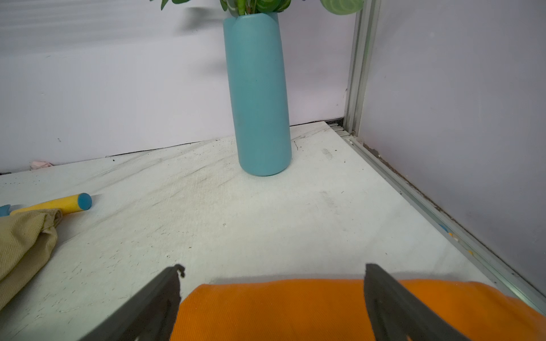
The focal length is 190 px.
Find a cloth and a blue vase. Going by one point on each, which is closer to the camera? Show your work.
Cloth: pixel (294, 309), depth ≈ 15.4 cm
Blue vase: pixel (256, 78), depth ≈ 27.2 cm
Comparison: 15.4 < 27.2
Answer: cloth
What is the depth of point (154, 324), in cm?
7.9
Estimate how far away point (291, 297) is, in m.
0.162
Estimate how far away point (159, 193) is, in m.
0.334
